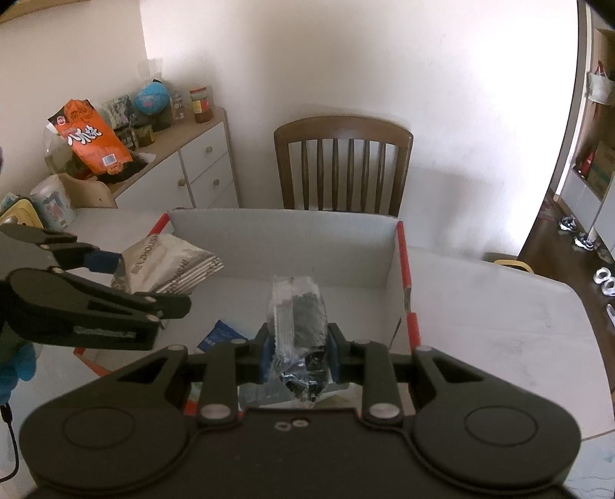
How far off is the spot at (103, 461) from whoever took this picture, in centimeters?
3.3
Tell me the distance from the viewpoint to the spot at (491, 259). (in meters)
1.088
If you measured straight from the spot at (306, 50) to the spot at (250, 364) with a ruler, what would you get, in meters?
0.982
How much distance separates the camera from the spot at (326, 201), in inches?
41.9
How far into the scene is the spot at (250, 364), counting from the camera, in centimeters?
9.0
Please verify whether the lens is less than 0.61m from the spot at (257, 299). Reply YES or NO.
YES
